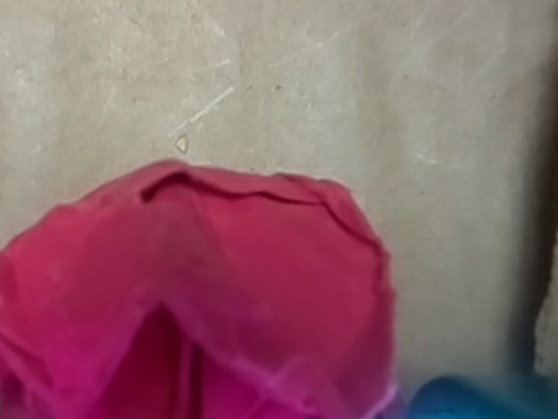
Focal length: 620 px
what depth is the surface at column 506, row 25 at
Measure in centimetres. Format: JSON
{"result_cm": 9.9}
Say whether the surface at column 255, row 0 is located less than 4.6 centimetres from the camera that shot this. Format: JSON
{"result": false}
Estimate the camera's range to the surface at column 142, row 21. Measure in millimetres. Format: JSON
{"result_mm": 89}
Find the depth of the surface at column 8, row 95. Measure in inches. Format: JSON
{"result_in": 3.3}
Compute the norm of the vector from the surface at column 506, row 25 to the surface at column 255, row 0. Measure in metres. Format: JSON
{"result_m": 0.037}
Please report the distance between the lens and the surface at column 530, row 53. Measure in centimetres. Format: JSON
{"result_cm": 10.0}
